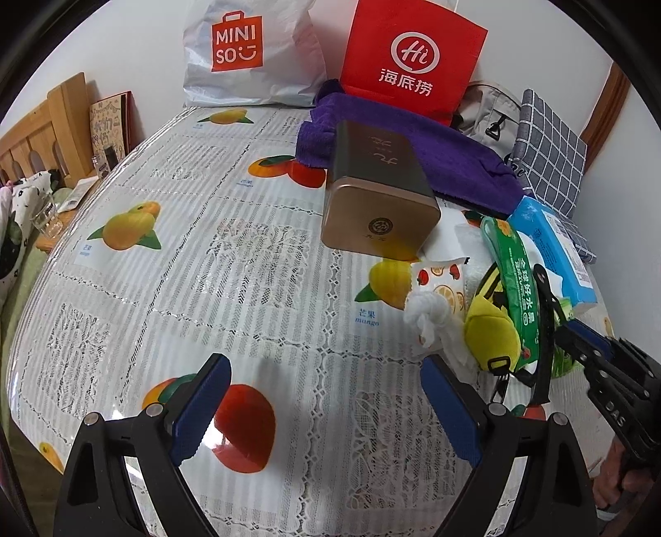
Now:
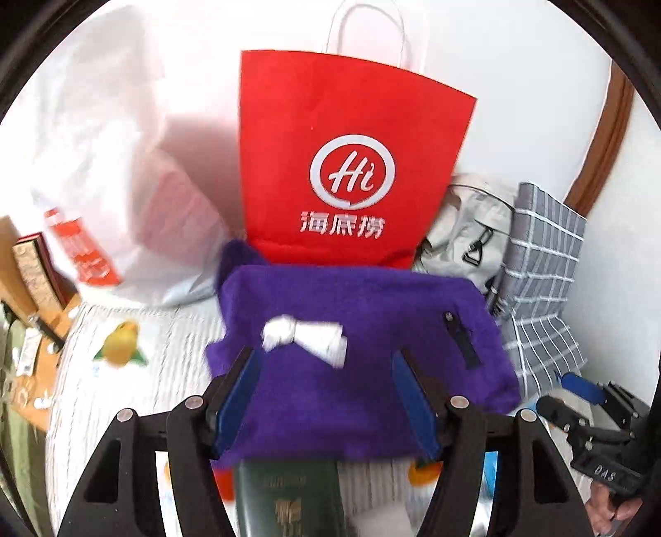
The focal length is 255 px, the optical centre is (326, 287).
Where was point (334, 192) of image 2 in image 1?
[403, 60]
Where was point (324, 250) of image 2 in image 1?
[391, 97]
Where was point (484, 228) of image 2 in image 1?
[500, 116]
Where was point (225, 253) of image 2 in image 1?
[324, 85]
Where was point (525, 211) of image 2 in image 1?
[527, 104]
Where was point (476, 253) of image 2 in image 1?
[496, 131]
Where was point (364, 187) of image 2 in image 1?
[421, 61]
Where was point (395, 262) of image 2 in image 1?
[438, 119]
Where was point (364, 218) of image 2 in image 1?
[420, 81]
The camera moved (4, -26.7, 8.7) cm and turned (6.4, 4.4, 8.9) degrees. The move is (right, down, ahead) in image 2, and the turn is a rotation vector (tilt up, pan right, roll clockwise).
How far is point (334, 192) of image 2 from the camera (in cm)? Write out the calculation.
Same point in image 1: (403, 60)
Lens distortion: too large to triangulate
Depth by eye ≈ 25.1 cm
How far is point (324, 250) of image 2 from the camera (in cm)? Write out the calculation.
Same point in image 1: (391, 97)
Lens distortion: too large to triangulate
Depth by eye ≈ 31.2 cm
